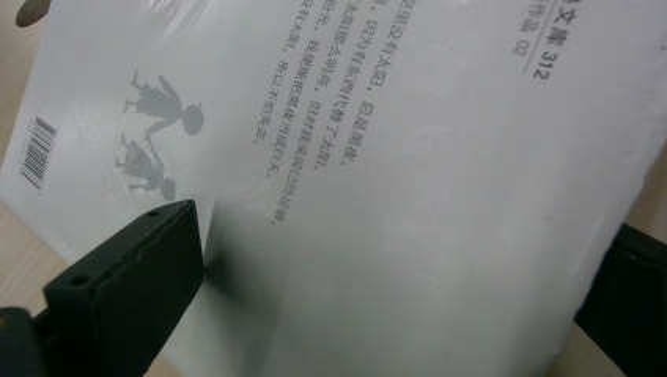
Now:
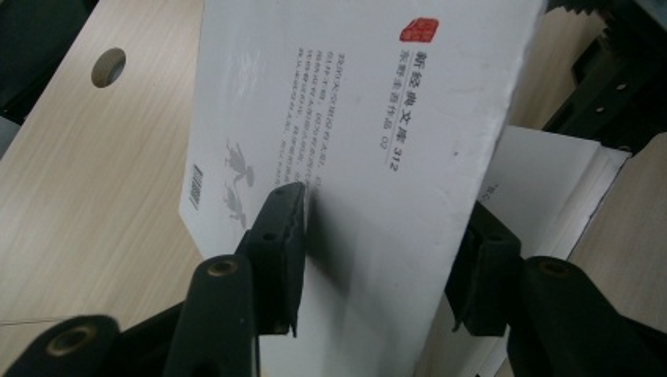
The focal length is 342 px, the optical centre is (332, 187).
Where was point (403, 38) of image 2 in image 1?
out of view
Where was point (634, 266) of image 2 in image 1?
out of view
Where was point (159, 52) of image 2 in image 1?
out of view
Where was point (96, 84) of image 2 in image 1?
[20, 25]
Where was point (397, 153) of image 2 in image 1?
moved
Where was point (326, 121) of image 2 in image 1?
moved
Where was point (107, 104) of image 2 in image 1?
[25, 46]
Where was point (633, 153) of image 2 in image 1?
moved
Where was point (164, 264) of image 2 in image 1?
[37, 246]
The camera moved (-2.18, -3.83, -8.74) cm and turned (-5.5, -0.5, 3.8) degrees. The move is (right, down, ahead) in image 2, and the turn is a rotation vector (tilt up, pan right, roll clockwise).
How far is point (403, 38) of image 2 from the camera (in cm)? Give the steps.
Match in image 1: out of view, so can't triangulate
Depth by eye ≈ 7.7 cm
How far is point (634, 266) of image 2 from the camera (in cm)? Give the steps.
Match in image 1: out of view, so can't triangulate
Depth by eye ≈ 17.9 cm
